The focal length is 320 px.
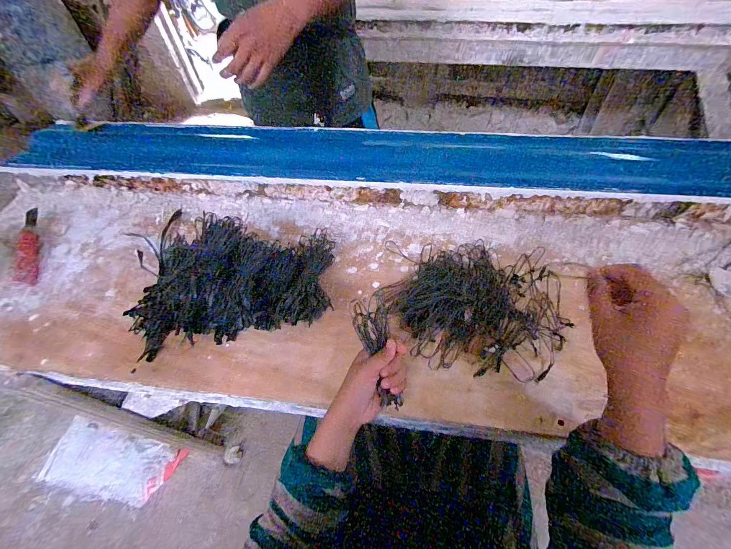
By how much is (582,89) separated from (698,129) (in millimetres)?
869

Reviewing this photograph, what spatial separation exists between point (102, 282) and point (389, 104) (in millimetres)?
2239

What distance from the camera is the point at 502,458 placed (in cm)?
38.6

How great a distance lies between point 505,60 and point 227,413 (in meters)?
1.678

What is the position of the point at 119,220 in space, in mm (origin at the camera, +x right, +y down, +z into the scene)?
(-505, -111, 649)

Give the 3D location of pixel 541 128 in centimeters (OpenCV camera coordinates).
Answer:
(125.2, -103.5, 224.7)

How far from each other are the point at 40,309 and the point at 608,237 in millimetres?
990

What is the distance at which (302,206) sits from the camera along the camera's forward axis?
65.4 cm

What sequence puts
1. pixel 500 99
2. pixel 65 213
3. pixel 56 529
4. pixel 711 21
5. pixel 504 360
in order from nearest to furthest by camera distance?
pixel 504 360 → pixel 65 213 → pixel 56 529 → pixel 711 21 → pixel 500 99

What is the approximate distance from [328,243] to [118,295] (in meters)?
0.363

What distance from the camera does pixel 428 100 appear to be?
2.304 metres

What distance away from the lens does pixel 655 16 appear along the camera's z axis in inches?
47.71

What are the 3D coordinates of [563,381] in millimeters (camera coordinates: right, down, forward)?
(268, 145, 428)

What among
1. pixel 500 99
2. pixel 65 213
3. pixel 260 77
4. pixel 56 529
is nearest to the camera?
pixel 260 77

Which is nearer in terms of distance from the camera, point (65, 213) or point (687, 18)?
point (65, 213)

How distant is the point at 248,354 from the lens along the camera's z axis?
1.551ft

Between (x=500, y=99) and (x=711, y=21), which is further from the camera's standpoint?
(x=500, y=99)

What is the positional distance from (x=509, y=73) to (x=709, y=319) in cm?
226.9

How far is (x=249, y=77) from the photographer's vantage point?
0.585 meters

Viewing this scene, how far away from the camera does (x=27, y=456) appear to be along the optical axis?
3.839 ft

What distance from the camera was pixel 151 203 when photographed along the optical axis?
0.673 metres

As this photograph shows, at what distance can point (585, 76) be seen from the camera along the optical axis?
6.648ft

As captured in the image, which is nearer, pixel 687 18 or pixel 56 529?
pixel 56 529
